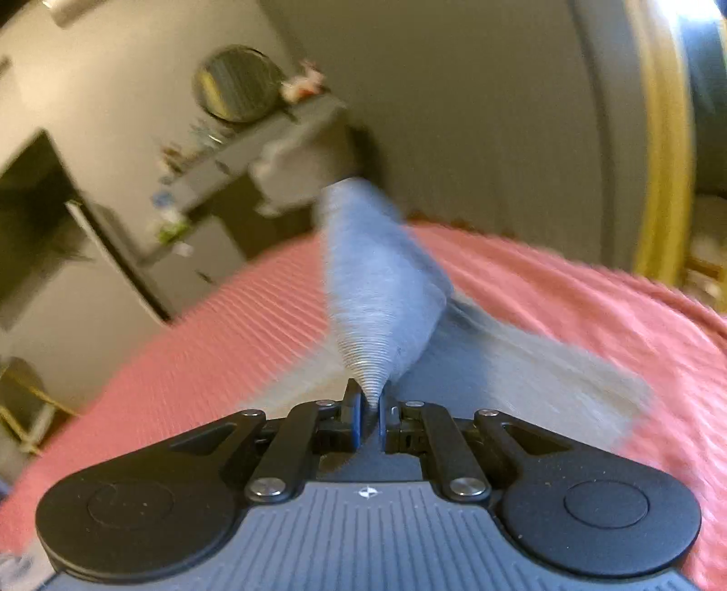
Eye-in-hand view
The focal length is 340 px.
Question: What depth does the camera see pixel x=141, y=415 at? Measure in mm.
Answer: I'd say 360 mm.

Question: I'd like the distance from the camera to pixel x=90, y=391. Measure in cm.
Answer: Somewhere near 151.1 cm.

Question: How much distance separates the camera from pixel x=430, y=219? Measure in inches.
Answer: Maybe 55.1 in.

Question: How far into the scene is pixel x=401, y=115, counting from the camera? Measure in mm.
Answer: Its depth is about 1085 mm.

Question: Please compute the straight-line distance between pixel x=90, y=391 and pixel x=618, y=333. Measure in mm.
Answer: Approximately 2357 mm.

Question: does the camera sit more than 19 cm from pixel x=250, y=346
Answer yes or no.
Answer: Yes.

